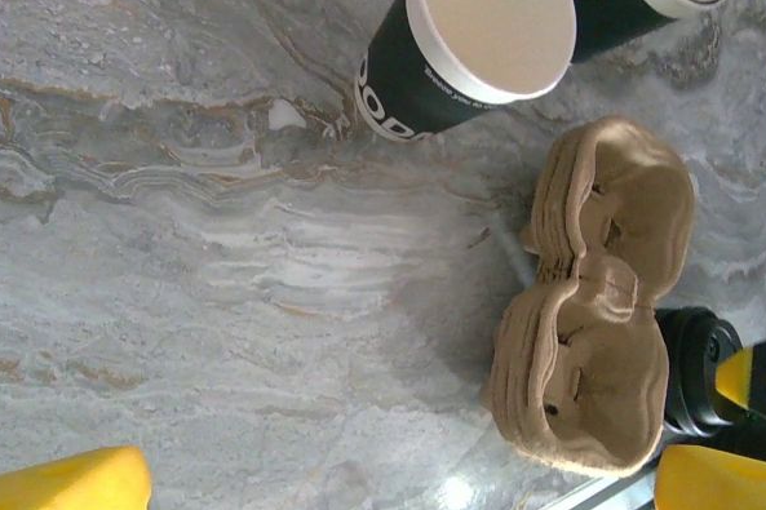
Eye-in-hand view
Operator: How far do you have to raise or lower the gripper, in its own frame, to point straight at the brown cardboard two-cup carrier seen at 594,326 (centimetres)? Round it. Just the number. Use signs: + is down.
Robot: 9
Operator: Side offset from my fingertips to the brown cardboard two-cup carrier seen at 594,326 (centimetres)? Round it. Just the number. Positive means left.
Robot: -12
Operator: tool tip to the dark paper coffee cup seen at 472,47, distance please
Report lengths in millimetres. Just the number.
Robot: 189
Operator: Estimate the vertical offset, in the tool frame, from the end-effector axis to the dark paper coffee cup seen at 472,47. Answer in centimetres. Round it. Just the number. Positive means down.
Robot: -7
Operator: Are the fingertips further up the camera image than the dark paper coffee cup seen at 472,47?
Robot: no
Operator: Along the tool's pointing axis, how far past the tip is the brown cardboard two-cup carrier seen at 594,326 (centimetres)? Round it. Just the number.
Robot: 20
